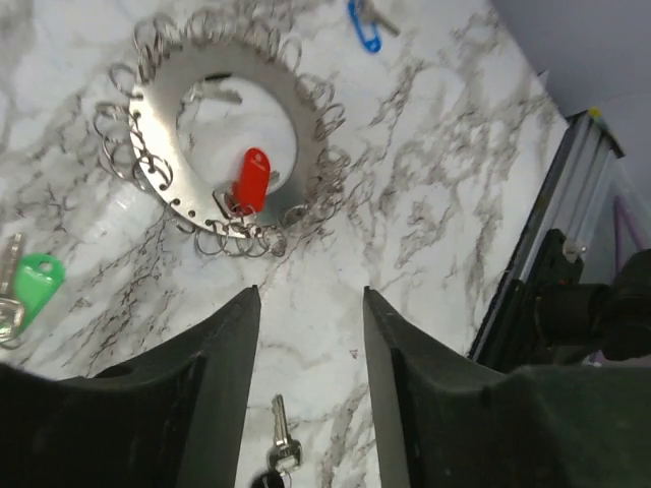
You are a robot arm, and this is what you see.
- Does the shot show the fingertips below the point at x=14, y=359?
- Nope
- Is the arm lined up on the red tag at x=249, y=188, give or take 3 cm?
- Nope
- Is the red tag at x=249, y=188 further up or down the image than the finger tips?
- Up
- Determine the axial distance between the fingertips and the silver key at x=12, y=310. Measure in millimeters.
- 22 mm
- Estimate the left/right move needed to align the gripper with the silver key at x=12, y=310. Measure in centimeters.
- 15.3 cm to the left
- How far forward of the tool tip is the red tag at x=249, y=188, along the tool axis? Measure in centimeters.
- 11.7 cm
